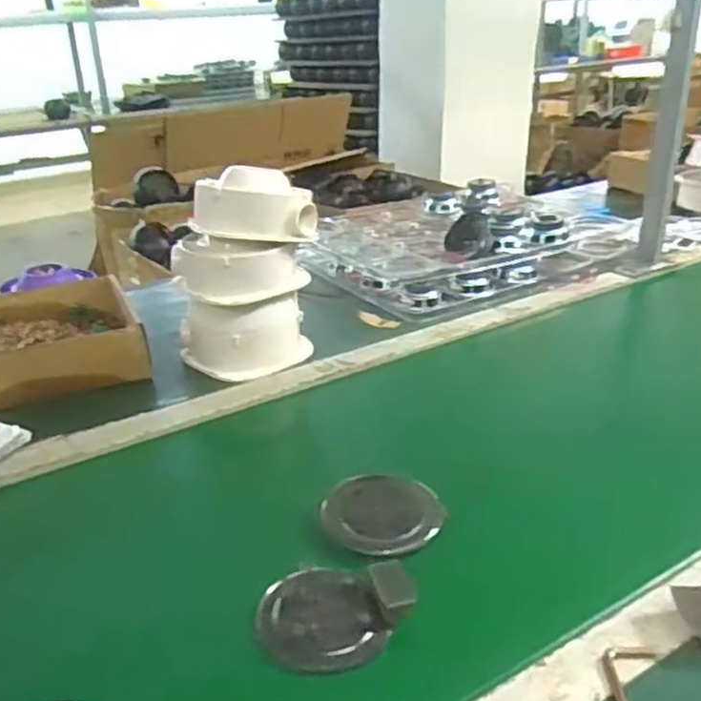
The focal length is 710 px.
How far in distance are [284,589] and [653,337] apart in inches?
31.28

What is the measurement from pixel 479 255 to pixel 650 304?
281 mm

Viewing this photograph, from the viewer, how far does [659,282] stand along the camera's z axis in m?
1.068

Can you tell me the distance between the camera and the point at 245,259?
0.736 m

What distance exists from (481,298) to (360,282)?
6.63 inches

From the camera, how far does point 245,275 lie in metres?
0.741

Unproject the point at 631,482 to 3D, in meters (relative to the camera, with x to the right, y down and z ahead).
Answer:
(0.403, 0.190, 1.041)

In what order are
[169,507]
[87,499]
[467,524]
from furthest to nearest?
[467,524]
[169,507]
[87,499]

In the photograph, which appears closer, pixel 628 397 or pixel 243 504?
pixel 243 504

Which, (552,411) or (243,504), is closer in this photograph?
(243,504)

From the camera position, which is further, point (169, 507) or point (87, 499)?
point (169, 507)

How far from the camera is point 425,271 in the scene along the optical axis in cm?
99.2

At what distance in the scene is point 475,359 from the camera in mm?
1011

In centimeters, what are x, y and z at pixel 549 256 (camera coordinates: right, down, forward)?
(30.3, -14.3, 111.2)

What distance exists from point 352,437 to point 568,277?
1.268 feet

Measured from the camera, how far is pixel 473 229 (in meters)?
1.003

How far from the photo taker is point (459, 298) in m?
0.965

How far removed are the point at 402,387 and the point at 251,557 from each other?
11.86 inches

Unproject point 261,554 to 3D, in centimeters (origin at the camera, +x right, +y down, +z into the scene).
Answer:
(-11.4, 26.1, 89.2)

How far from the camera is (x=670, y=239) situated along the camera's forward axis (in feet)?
3.754

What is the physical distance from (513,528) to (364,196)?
5.059 ft

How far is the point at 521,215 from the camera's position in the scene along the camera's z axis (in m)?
1.103

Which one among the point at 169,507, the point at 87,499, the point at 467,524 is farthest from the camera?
the point at 467,524
